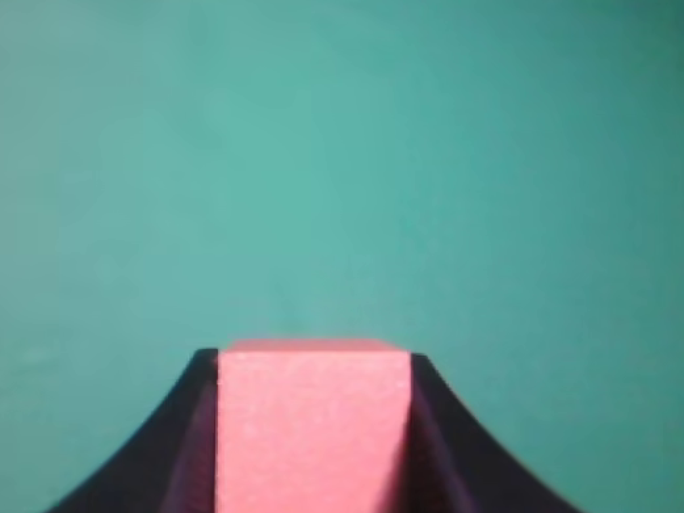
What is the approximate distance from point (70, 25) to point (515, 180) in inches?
8.40

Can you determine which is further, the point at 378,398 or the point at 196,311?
the point at 196,311

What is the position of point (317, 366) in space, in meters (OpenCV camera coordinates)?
(-0.004, 0.018, 0.106)

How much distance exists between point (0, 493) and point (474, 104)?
0.26m

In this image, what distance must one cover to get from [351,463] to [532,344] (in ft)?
0.64

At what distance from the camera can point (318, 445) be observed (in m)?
0.10

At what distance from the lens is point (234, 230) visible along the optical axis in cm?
27.4

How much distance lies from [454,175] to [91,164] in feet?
0.53

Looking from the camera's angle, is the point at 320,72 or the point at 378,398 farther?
the point at 320,72

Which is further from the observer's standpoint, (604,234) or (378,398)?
(604,234)

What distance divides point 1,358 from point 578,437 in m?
0.23

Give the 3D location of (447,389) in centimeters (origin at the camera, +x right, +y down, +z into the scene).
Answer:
(1.7, 2.1, 10.5)

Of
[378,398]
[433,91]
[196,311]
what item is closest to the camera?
[378,398]

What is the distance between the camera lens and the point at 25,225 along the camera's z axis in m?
0.26

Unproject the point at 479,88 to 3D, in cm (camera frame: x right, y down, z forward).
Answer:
(6.5, -7.9, 30.3)

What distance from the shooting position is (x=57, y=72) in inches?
10.87

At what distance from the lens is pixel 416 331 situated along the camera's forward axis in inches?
10.87

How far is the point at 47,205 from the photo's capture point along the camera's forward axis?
0.871 ft

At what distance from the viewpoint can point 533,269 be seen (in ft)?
0.95

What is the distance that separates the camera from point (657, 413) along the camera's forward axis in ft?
0.94

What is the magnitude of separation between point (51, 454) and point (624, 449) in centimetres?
22.9

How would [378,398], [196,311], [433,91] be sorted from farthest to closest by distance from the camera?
[433,91]
[196,311]
[378,398]

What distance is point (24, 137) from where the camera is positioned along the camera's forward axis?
0.883 feet
